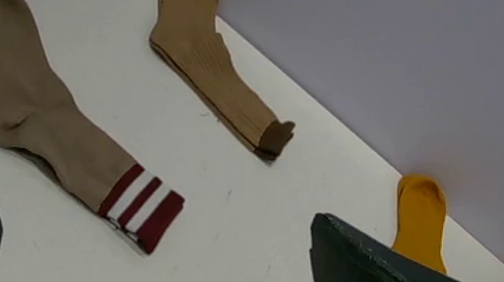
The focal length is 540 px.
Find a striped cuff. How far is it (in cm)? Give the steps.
Location: (141, 206)
Edges: (114, 186), (166, 226)
Apparent size = sqrt((166 - 114)**2 + (226 - 186)**2) = 66 px
Physical size ~ 6.0 cm
Depth = focal length * physical size / apparent size = 540 * 6.0 / 66 = 49.1 cm
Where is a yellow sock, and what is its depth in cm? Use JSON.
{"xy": [421, 199], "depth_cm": 75.0}
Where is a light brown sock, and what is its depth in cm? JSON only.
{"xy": [184, 38], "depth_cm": 66.0}
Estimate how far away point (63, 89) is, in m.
0.510
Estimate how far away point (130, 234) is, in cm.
46.9
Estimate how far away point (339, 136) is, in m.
0.745
